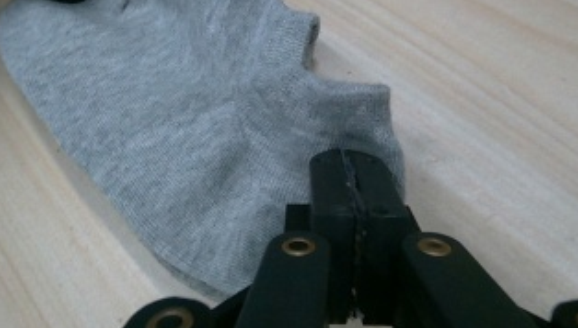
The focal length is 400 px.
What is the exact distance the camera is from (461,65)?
0.131 meters

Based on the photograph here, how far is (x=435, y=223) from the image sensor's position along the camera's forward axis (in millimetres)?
112

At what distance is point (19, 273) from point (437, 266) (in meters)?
0.129

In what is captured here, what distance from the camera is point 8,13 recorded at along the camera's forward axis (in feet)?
0.526

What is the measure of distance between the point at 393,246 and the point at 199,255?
48 mm

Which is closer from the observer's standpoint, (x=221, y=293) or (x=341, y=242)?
(x=341, y=242)

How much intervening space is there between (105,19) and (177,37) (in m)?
0.038

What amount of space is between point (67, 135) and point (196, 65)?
4.6cm

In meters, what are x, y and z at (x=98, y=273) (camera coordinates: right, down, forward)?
(-0.058, 0.034, 0.126)

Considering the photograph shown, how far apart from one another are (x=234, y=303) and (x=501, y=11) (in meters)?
0.132

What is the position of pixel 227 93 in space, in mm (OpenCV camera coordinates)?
(-21, -24, 136)

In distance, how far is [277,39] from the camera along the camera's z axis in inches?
4.64

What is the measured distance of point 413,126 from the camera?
125 millimetres

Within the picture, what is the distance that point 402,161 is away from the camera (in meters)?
0.096

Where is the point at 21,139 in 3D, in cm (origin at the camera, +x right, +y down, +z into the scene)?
(-9.8, -0.9, 15.1)

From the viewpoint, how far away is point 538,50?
0.128 meters

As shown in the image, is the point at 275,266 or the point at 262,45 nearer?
the point at 275,266

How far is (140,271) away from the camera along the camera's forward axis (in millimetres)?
122

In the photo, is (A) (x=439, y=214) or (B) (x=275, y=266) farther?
(A) (x=439, y=214)

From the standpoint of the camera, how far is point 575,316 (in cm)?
5.6

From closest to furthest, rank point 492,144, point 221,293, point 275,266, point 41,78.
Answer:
point 275,266
point 221,293
point 492,144
point 41,78

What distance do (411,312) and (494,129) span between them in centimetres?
7.5

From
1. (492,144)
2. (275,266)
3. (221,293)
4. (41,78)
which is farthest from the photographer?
(41,78)
